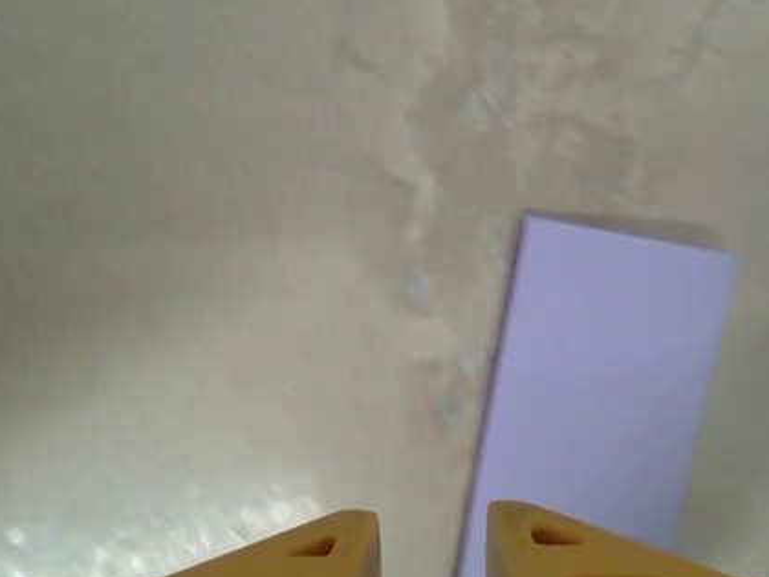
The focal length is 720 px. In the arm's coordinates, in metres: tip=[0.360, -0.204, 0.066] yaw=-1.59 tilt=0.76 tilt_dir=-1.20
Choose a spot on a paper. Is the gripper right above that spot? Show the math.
Paper: at (614, 325)
Going straight down, the gripper lands at: (248, 421)
Error right in the picture ≈ 0.111 m
Error up in the picture ≈ -0.001 m
Picture right, in the arm's axes = (cos(yaw), sin(yaw)) = (cos(-1.59), sin(-1.59)) = (-0.019, -1.000)
Picture up, in the arm's axes = (-sin(yaw), cos(yaw)) = (1.000, -0.019)
Move = error right × picture right + error up × picture up = 0.111 × (-0.019, -1.000) + (-0.001) × (1.000, -0.019) = (-0.003, -0.111) m
New position = tip + move = (0.360, -0.204) + (-0.003, -0.111) = (0.357, -0.315) m
Distance to move = √((-0.003)² + (-0.111)²) = 0.111 m
Lined up (within 0.02 m)? 0.111 ≥ 0.02, so no
